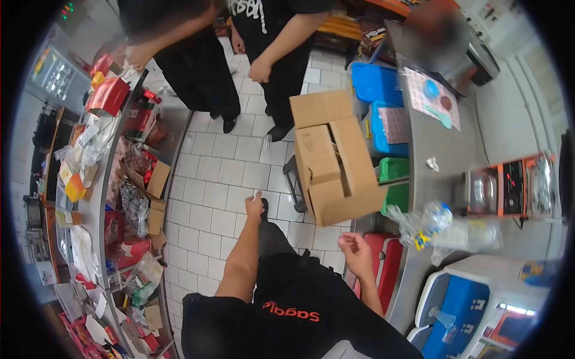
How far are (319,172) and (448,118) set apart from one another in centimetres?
69.4

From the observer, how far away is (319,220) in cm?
66.1

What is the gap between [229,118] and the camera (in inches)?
52.83

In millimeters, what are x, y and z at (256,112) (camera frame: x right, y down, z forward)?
(-301, -536, 1477)

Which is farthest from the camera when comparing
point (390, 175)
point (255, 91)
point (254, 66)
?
point (255, 91)

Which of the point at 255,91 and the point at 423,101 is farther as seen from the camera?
the point at 255,91

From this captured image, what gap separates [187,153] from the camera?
4.691ft

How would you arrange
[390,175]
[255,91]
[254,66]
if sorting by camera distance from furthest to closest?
1. [255,91]
2. [390,175]
3. [254,66]

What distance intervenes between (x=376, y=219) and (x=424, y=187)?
716 millimetres

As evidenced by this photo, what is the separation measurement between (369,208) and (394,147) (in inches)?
22.50

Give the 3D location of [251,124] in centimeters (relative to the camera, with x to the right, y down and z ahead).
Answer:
(-33.3, -42.6, 146.4)

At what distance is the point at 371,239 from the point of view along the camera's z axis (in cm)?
108.0

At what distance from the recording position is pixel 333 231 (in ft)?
4.371

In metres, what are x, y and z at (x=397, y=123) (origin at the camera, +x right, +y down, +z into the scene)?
(0.688, -0.343, 1.032)

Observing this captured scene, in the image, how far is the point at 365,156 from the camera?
695 millimetres

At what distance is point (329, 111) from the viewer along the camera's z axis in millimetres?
698

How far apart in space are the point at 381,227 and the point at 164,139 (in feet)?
5.952

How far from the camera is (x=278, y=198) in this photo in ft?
4.520

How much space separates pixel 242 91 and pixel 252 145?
21.15 inches

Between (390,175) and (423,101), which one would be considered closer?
(423,101)

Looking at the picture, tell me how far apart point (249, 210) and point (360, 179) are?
429 millimetres

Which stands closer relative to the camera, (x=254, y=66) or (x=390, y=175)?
(x=254, y=66)

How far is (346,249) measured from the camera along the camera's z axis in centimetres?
41.7
